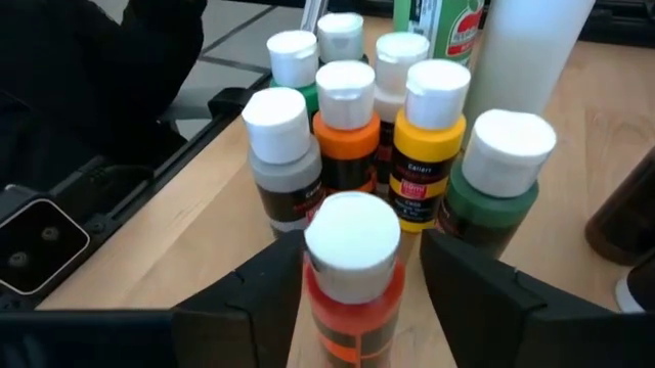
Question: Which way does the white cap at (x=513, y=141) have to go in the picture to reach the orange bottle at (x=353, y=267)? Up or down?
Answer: Down.

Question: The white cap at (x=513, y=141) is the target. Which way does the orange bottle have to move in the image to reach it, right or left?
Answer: Right.

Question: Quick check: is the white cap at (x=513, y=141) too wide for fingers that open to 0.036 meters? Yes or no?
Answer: No.

